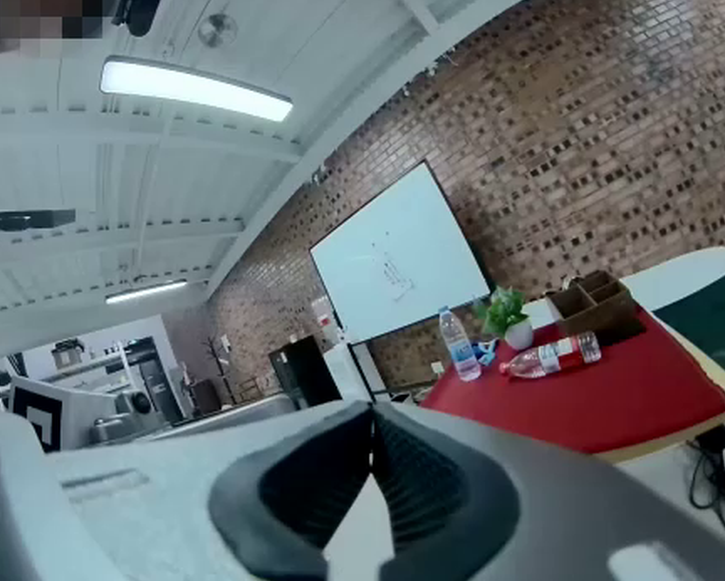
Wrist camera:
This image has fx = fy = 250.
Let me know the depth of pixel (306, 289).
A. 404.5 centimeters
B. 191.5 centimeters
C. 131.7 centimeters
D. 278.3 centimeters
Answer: D. 278.3 centimeters
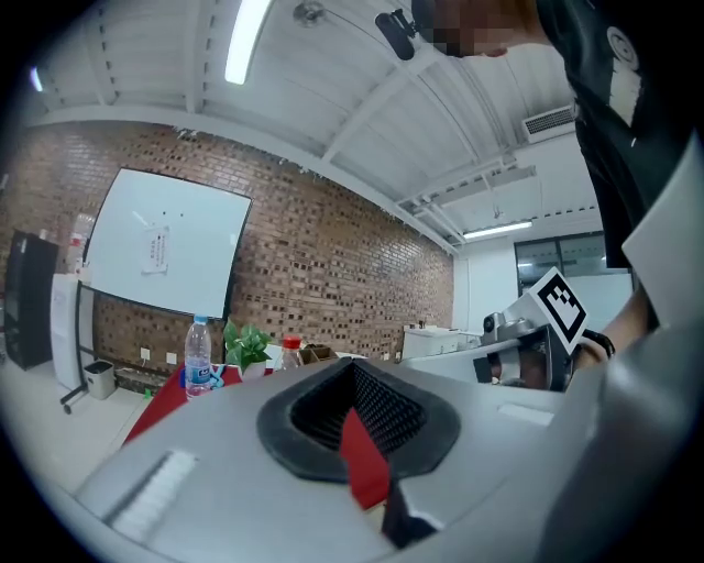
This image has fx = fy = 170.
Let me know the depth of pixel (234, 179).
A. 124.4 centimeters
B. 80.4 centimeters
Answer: A. 124.4 centimeters
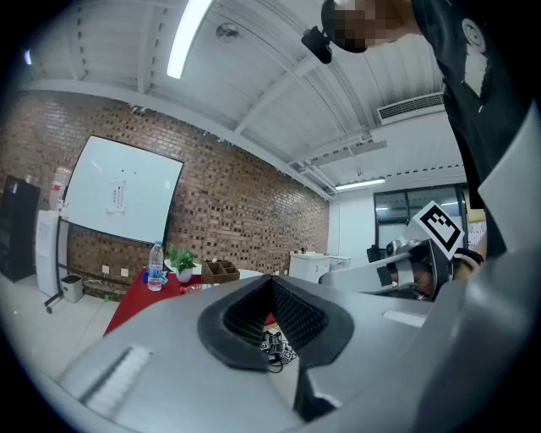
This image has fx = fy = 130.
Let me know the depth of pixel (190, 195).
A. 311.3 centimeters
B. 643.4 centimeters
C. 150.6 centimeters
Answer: C. 150.6 centimeters
